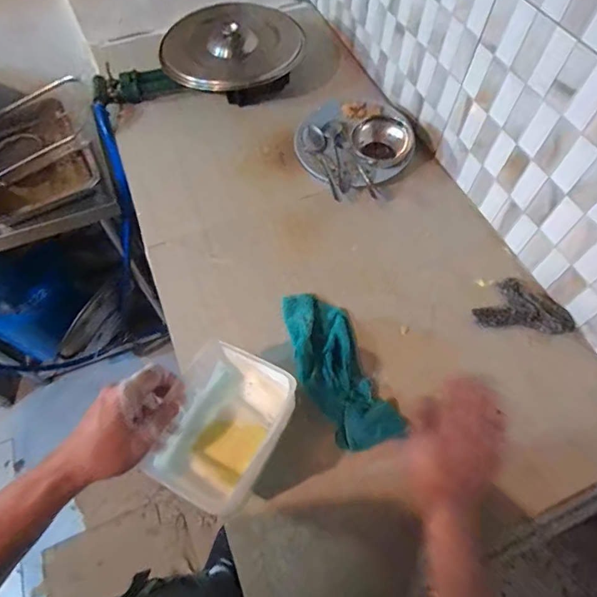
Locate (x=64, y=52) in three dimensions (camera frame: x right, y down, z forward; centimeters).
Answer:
(-64.5, -67.8, 112.7)

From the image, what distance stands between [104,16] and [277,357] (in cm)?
97.3

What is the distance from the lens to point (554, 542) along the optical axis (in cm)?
63.5

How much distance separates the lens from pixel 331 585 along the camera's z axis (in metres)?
0.496

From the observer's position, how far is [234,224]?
0.761 meters

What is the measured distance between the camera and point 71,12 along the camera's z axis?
0.994 meters

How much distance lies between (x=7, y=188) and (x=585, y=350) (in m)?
1.196

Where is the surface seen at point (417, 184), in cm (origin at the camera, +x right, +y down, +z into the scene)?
(22.7, -21.8, 78.7)

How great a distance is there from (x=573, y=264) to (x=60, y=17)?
128.4cm

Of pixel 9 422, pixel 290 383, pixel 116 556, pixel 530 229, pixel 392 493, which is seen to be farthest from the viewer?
pixel 9 422

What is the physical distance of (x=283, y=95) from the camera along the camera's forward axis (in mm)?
889

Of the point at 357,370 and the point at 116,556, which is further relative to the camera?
the point at 116,556

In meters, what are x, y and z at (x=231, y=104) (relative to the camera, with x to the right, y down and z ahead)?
(-0.144, -0.417, 0.881)

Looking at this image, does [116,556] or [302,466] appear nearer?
[302,466]

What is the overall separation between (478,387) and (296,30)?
0.753 m

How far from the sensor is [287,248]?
74.1 centimetres

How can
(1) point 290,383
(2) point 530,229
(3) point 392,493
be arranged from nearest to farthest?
(1) point 290,383 < (3) point 392,493 < (2) point 530,229

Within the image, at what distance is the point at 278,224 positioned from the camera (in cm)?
76.3

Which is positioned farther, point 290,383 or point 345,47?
point 345,47

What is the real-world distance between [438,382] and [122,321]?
103.1 centimetres

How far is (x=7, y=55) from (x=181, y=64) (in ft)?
1.731

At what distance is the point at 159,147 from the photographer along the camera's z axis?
2.697ft

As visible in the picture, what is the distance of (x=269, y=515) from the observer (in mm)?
531
